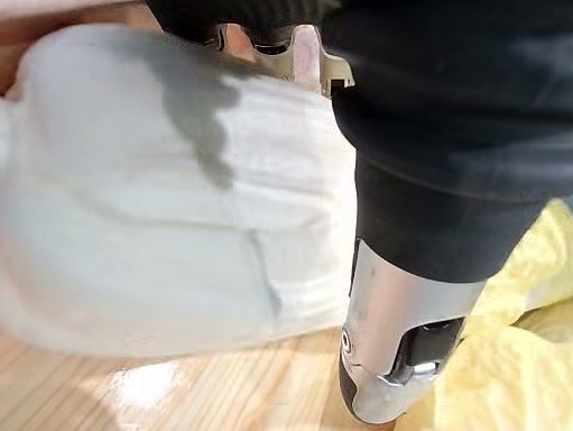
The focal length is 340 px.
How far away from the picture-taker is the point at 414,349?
0.217ft

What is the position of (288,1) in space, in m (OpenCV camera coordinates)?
(0.001, -0.048, 0.076)

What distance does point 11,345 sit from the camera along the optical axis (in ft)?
0.415

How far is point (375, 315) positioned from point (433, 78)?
0.045 metres

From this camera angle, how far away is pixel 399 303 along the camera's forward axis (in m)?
0.062

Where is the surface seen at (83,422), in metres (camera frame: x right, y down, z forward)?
(-0.068, 0.069, 0.119)

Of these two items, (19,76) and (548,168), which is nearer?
(548,168)

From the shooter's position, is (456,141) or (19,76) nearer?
(456,141)

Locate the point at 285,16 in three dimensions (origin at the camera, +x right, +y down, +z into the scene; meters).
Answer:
(0.000, -0.048, 0.083)

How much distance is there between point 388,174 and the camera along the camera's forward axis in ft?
0.173

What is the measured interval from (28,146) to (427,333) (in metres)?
0.116

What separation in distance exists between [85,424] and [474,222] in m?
0.137

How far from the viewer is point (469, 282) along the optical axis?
0.058m

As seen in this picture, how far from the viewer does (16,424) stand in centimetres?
11.3

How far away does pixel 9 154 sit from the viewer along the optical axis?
0.103 metres

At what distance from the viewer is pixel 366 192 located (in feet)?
0.195

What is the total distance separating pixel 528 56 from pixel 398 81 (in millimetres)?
15

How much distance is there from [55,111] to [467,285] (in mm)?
113

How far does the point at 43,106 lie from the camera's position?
0.101m

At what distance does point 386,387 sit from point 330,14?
0.079 metres

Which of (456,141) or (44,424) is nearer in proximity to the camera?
(456,141)
